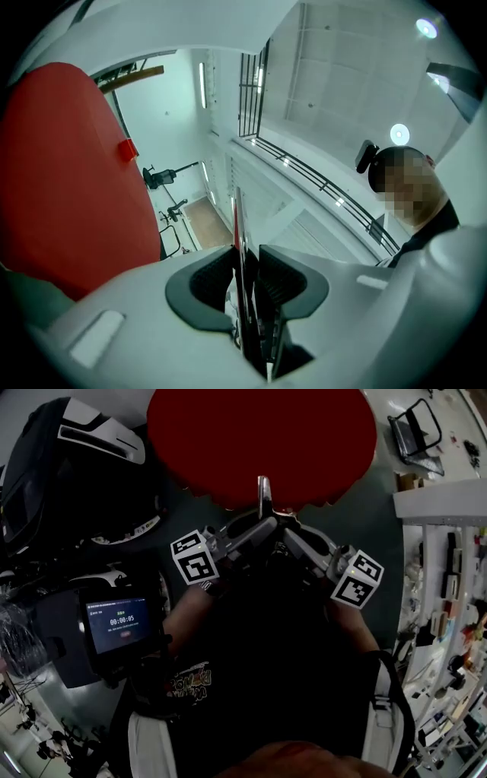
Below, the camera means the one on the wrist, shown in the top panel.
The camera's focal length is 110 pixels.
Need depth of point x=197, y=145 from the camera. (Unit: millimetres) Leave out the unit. 3830
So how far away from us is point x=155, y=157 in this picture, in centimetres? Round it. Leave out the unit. 316
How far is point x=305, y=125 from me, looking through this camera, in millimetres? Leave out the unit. 3934
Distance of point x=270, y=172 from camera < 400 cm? Yes.
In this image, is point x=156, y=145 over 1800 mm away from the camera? Yes.
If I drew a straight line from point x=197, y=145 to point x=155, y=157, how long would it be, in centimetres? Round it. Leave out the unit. 151
